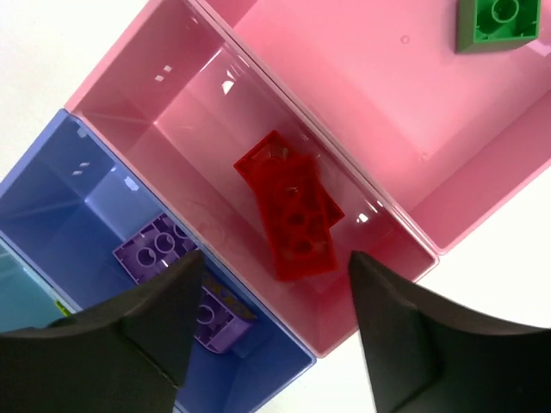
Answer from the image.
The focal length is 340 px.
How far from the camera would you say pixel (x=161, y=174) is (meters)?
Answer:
0.174 m from the camera.
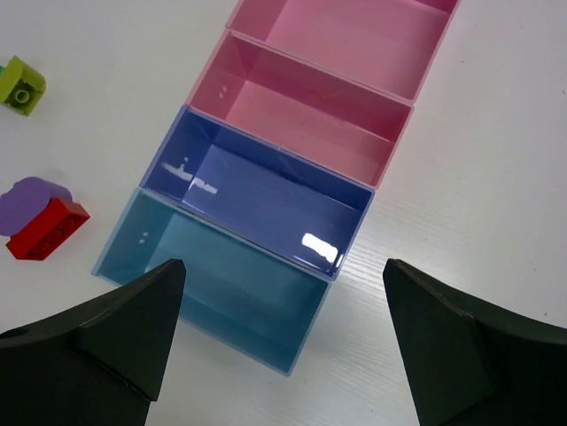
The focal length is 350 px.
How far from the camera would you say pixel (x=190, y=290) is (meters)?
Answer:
0.322 m from the camera.
